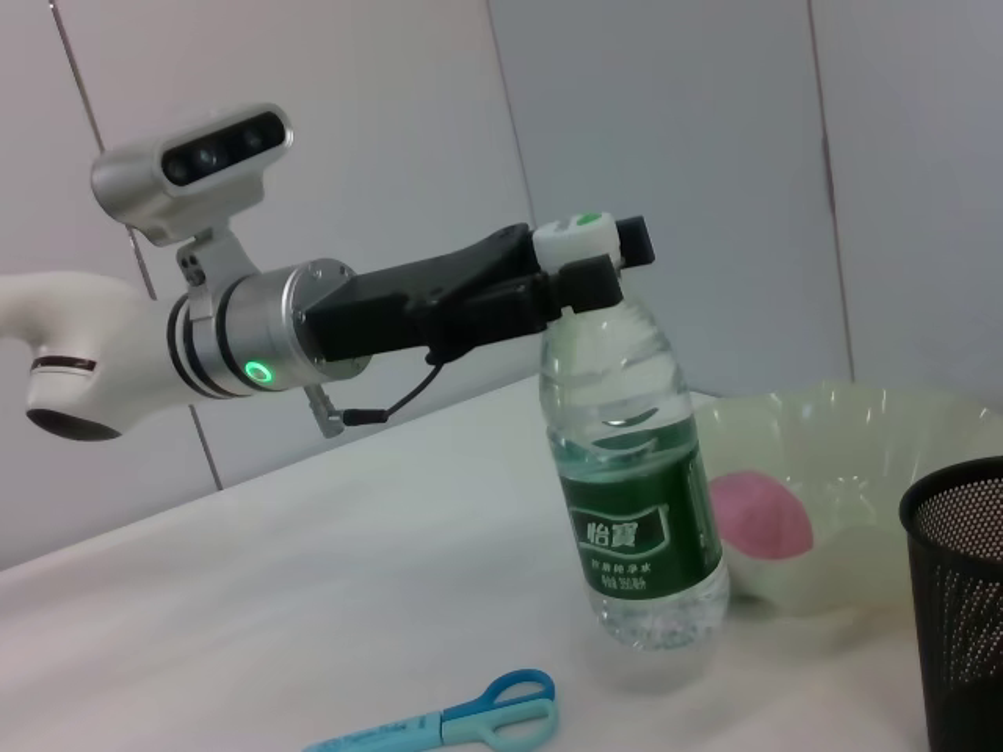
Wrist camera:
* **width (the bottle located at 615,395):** 6 centimetres
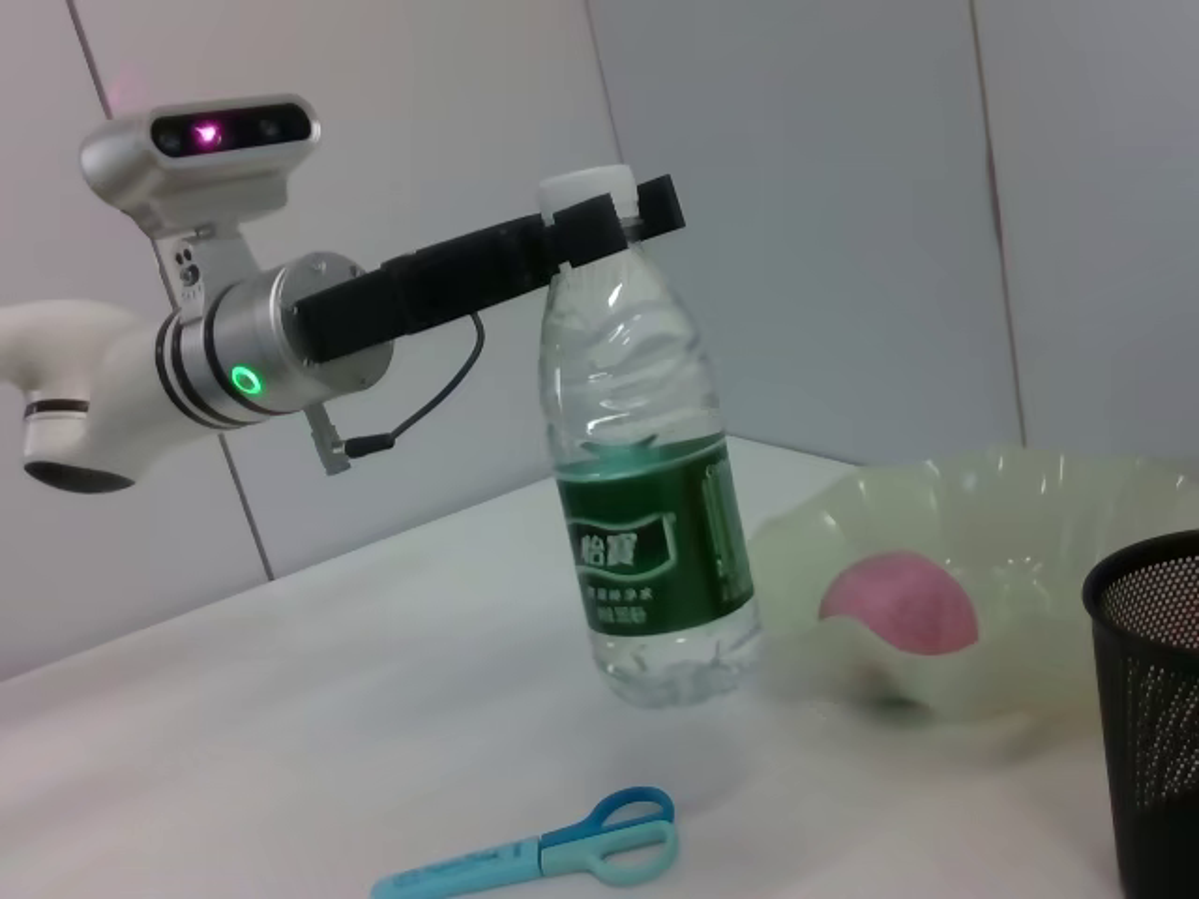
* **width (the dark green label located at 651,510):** 6 centimetres
